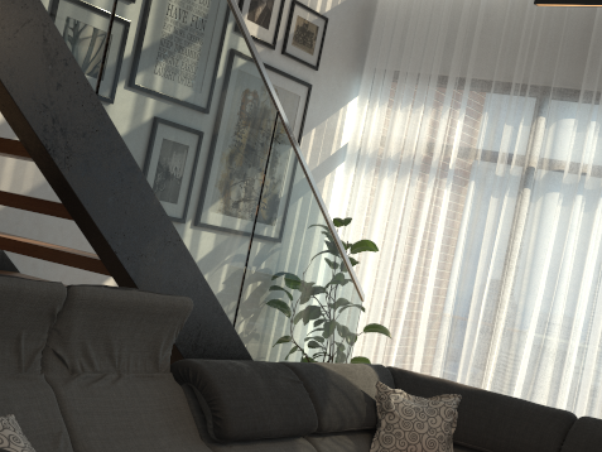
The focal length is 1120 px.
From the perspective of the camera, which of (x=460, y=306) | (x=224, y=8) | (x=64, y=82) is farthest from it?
(x=460, y=306)

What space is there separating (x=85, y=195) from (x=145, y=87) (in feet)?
1.53

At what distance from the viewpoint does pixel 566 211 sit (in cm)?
644

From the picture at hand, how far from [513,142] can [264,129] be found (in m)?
2.72

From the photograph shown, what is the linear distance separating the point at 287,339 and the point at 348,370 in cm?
30

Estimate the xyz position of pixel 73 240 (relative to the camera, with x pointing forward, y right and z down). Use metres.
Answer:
(5.35, -1.08, 0.07)

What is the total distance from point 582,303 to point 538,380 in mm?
519

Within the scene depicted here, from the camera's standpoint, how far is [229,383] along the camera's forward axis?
13.1ft

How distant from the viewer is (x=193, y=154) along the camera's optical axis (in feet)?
13.5

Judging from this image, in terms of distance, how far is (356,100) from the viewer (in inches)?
290

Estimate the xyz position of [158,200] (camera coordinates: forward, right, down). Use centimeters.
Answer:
(393, -50, -9)

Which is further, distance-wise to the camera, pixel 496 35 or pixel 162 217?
pixel 496 35

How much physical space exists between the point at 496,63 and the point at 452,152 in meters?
0.60

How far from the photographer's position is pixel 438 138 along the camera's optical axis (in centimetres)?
687

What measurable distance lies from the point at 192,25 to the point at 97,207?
0.78 meters

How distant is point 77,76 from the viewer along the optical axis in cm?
351

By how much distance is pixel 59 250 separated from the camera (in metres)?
4.20

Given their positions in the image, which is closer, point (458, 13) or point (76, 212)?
point (76, 212)

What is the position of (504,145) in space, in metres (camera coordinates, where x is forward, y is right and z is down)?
(6.66, 1.22, -0.48)

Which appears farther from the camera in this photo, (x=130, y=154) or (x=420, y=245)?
(x=420, y=245)

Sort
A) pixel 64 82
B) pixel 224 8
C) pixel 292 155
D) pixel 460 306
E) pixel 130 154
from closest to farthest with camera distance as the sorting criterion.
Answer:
pixel 64 82
pixel 130 154
pixel 224 8
pixel 292 155
pixel 460 306

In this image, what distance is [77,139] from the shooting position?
3550 mm

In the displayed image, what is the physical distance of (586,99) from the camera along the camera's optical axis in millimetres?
6452
